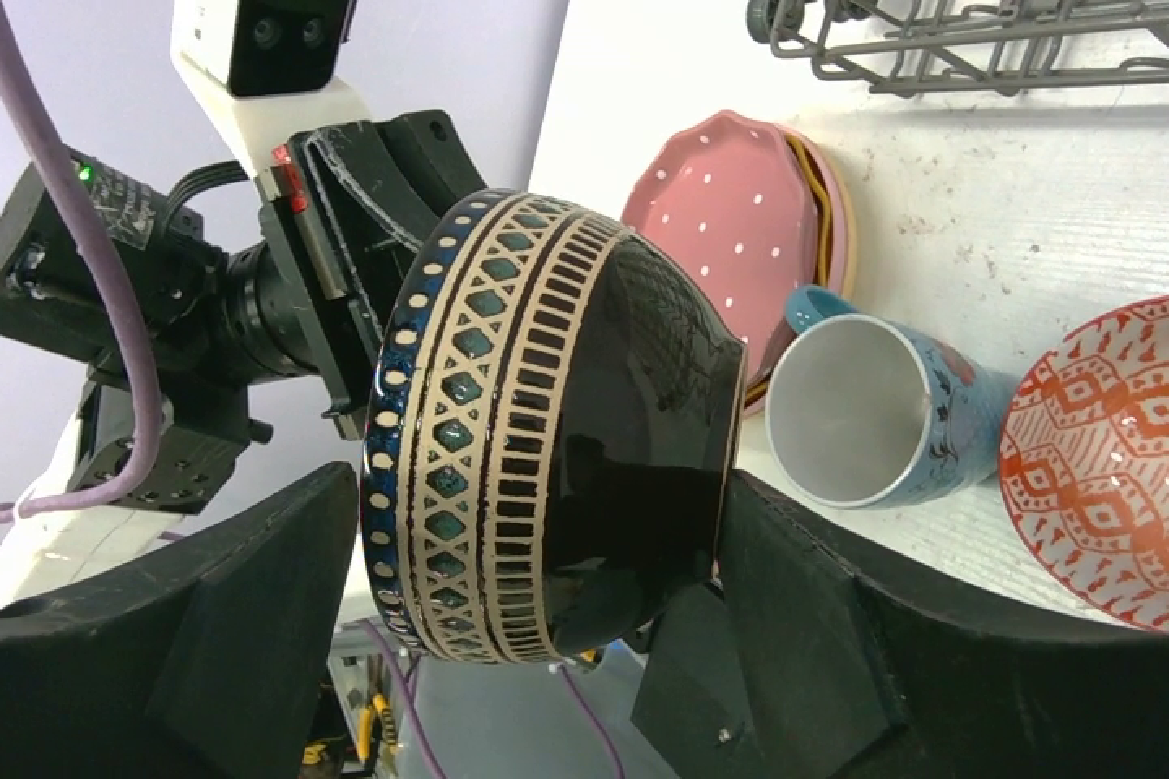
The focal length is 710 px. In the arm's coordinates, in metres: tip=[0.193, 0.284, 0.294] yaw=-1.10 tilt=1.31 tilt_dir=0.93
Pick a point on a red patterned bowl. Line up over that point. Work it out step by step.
Red patterned bowl: pixel (1122, 421)
Where the gripper would land: (1102, 491)
Error right in the image: about 0.009 m
Error up in the image: about 0.029 m
Image right, in the arm's axes = (cos(yaw), sin(yaw)) = (cos(-1.10), sin(-1.10)) = (0.454, -0.891)
Image up, in the arm's axes = (-sin(yaw), cos(yaw)) = (0.891, 0.454)
Move = error right * image right + error up * image up = 0.009 * (0.454, -0.891) + 0.029 * (0.891, 0.454) = (0.030, 0.005) m
Target = tip + move = (0.193, 0.284) + (0.030, 0.005) = (0.223, 0.289) m
Distance to move = sqrt(0.030^2 + 0.005^2) = 0.030 m
Already lined up (within 0.02 m)? 0.030 >= 0.02, so no
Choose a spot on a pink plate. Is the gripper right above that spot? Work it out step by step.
Pink plate: pixel (721, 206)
Where the gripper would land: (1102, 491)
Error right in the image: about -0.173 m
Error up in the image: about 0.185 m
Image right, in the arm's axes = (cos(yaw), sin(yaw)) = (cos(-1.10), sin(-1.10)) = (0.454, -0.891)
Image up, in the arm's axes = (-sin(yaw), cos(yaw)) = (0.891, 0.454)
Move = error right * image right + error up * image up = -0.173 * (0.454, -0.891) + 0.185 * (0.891, 0.454) = (0.086, 0.238) m
Target = tip + move = (0.193, 0.284) + (0.086, 0.238) = (0.279, 0.522) m
Distance to move = sqrt(0.086^2 + 0.238^2) = 0.253 m
Lined up (within 0.02 m)? 0.253 >= 0.02, so no
